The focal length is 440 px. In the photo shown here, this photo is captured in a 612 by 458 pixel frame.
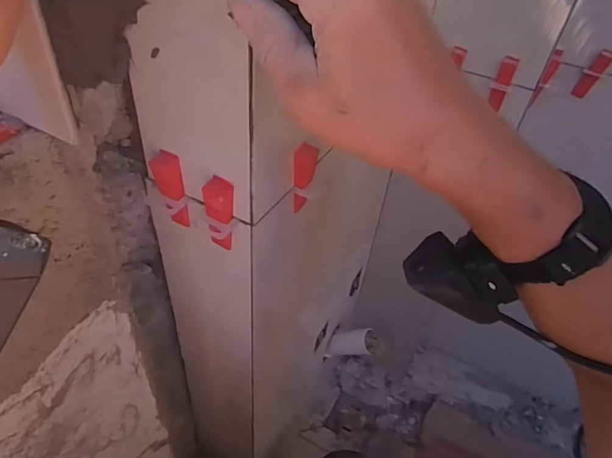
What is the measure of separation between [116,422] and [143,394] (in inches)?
1.78

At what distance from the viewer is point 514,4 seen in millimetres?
547

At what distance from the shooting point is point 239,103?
0.964 ft

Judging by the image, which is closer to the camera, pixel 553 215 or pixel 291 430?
pixel 553 215

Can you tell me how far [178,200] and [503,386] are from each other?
1042 mm

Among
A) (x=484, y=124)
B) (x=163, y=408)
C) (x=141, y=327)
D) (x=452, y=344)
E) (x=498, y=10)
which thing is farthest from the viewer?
(x=452, y=344)

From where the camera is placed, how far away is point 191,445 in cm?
76.0

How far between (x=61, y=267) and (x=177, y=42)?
0.201 metres

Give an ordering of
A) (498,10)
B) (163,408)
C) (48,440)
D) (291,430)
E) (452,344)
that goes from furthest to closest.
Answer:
(452,344) > (291,430) > (163,408) > (498,10) > (48,440)

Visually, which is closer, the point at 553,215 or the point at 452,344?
the point at 553,215

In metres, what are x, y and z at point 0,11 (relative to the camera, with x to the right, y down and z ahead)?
(-0.126, -0.090, 0.182)

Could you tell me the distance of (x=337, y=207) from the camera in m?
0.814

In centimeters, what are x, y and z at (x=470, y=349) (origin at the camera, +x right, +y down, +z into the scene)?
(43.4, 31.7, 116.0)

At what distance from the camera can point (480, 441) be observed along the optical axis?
3.237 feet

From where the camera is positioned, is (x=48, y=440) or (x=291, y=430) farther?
(x=291, y=430)

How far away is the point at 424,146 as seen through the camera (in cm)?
19.2

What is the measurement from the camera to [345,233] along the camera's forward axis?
2.714 feet

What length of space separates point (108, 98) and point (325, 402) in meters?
0.913

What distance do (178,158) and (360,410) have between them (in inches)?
35.26

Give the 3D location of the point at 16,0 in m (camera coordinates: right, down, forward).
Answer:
(-0.125, -0.099, 0.190)

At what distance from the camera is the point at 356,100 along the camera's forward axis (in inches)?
7.22

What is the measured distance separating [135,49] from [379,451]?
0.958 metres

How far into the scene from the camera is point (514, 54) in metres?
0.576
